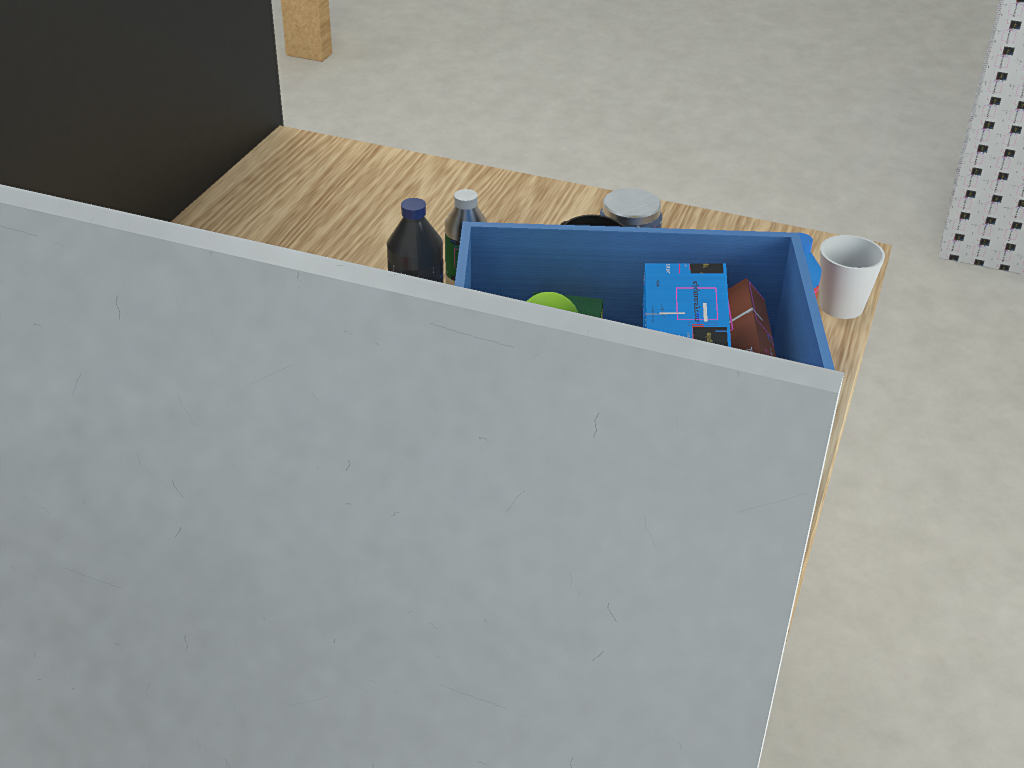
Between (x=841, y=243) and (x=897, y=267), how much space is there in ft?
4.678

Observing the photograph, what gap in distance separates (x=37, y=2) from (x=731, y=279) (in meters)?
0.873

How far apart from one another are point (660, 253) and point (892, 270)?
5.405 ft

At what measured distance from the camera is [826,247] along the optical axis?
1.708m

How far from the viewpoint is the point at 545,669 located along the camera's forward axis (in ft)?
3.114

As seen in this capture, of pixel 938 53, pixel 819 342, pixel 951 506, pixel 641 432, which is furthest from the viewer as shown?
pixel 938 53

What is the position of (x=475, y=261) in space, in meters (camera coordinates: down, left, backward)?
(-0.148, 0.044, -1.584)

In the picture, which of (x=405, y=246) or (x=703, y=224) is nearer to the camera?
(x=405, y=246)

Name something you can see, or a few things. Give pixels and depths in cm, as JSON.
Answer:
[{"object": "cup", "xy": [848, 274], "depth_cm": 166.0}]

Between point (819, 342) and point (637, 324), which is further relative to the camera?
point (637, 324)

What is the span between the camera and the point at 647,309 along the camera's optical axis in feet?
4.657

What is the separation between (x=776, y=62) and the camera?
3958 millimetres

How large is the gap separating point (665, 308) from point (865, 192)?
2.096m

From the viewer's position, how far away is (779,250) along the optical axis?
1.559 metres

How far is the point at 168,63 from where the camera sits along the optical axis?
178.1cm

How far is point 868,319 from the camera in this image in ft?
5.621

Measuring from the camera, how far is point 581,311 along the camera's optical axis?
155.2 centimetres

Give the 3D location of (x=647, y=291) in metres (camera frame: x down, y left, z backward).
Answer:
(-0.101, -0.148, -1.430)
